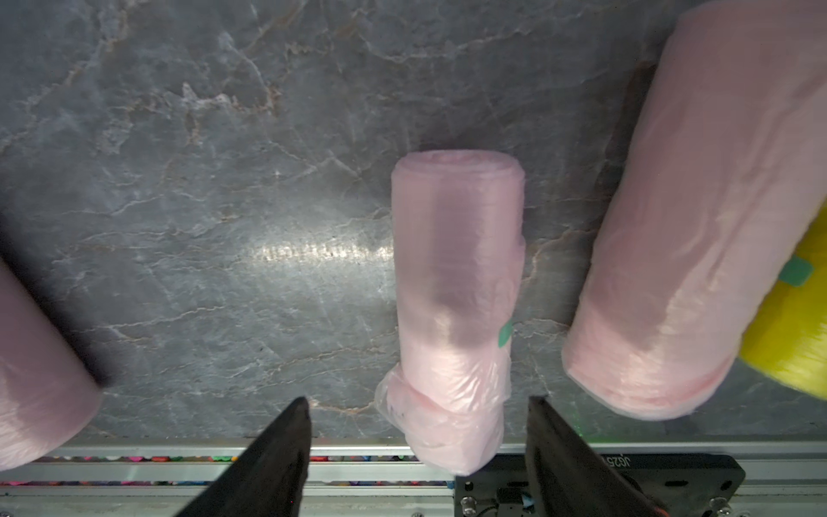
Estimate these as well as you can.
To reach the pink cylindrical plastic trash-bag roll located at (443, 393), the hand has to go right.
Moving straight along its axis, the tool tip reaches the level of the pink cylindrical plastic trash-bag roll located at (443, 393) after 2 centimeters.
